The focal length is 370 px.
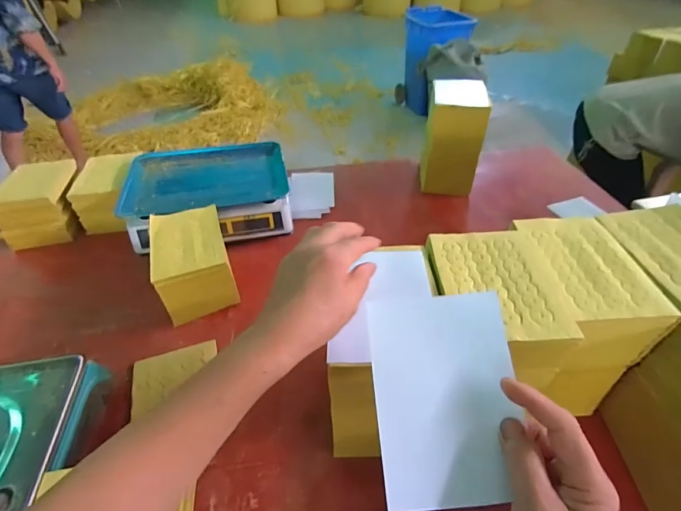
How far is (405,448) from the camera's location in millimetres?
272

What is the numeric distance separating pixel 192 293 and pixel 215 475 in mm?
266

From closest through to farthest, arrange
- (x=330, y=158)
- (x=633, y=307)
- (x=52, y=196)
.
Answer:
1. (x=633, y=307)
2. (x=52, y=196)
3. (x=330, y=158)

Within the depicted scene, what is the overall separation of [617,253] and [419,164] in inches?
24.06

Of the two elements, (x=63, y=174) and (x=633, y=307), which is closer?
(x=633, y=307)

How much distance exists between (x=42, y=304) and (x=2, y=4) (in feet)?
6.17

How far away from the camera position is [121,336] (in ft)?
2.07

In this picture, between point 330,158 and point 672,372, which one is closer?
point 672,372

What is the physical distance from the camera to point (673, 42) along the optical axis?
160.4cm

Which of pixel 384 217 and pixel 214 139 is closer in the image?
pixel 384 217

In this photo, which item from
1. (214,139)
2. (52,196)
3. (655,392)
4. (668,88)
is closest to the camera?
(655,392)

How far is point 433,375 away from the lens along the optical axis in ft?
0.95

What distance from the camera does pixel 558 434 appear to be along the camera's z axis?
0.821 ft

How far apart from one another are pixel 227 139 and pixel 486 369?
9.169ft

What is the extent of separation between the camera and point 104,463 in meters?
0.23

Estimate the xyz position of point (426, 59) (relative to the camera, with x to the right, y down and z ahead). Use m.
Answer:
(0.593, -1.356, 2.537)

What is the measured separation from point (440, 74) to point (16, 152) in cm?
263.4

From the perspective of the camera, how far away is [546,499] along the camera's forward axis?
9.20 inches

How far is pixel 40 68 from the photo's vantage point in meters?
1.96

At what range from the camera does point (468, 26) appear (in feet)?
7.80

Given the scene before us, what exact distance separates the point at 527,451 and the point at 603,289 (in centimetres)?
23.6

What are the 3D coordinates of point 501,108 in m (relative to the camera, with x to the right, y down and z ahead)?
(1.041, -0.954, 2.367)

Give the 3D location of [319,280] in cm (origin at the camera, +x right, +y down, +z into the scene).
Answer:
(-1.6, 1.9, 29.3)
